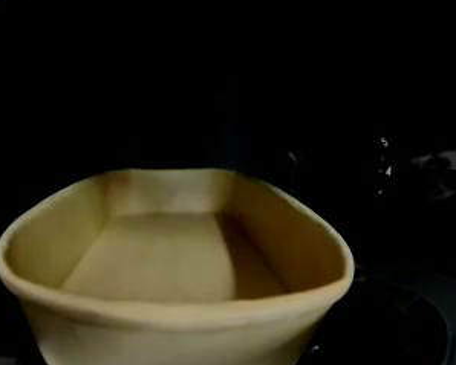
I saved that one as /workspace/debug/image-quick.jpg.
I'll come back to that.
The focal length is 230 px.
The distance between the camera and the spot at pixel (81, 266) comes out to 11.1 cm.
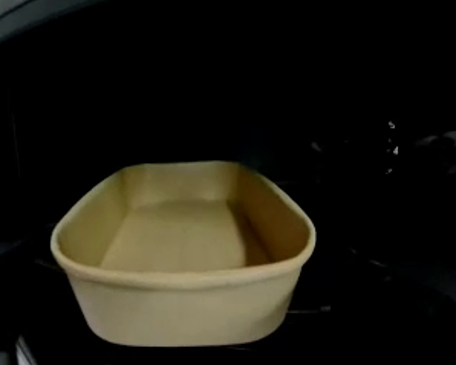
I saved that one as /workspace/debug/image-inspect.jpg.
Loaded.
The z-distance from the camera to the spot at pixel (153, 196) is 14.7 cm.
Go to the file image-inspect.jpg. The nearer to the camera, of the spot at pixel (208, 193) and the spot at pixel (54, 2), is the spot at pixel (54, 2).
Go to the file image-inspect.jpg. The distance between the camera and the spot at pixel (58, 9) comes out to 6.6 cm.
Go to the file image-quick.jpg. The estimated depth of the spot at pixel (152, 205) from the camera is 17.6 cm.
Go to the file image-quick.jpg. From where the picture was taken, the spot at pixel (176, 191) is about 17.9 cm away.
